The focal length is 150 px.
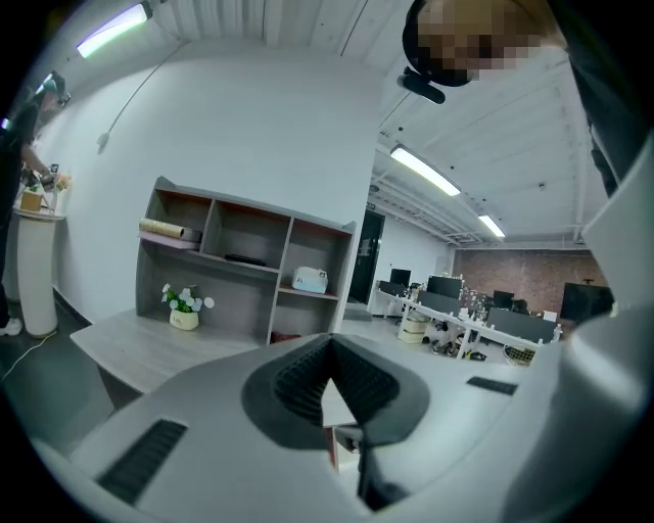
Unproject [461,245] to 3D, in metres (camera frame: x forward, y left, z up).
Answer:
(4.064, -4.287, 0.515)

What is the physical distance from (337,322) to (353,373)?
27.59 inches

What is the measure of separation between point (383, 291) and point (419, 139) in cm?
291.5

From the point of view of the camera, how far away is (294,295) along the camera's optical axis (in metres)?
0.672

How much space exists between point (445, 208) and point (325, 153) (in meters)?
3.462

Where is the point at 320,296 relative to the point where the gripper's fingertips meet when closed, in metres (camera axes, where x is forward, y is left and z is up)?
(0.470, 0.040, -0.082)

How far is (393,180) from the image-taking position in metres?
2.459

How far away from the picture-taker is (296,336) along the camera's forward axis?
653mm

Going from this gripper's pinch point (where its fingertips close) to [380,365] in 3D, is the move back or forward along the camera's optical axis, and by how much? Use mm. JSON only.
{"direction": "back", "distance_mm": 47}

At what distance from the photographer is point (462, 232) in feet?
10.981

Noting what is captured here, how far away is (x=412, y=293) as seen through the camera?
2.691 meters

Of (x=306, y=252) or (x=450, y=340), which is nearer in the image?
(x=306, y=252)

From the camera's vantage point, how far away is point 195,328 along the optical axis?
0.504 meters

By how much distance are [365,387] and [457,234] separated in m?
5.051

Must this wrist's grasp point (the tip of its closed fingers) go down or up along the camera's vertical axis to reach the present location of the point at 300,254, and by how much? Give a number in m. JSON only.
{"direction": "up", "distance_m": 0.083}

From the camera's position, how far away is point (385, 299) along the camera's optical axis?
12.200 feet

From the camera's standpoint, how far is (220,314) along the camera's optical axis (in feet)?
1.909

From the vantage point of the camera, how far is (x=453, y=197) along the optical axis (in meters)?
2.347

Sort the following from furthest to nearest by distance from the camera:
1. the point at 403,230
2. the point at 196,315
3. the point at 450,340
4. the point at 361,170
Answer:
1. the point at 403,230
2. the point at 450,340
3. the point at 361,170
4. the point at 196,315

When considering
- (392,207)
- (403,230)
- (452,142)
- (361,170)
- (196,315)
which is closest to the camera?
(196,315)

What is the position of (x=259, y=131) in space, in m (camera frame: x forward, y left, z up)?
(0.572, 0.336, 0.630)

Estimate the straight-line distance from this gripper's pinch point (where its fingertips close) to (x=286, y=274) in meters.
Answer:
0.582

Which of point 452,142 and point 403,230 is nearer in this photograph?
point 452,142

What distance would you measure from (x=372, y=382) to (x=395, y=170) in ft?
9.295

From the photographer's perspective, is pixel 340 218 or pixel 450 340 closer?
pixel 340 218

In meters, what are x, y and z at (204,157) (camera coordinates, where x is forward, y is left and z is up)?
(0.512, 0.569, 0.478)

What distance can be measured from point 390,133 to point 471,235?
379.5 centimetres
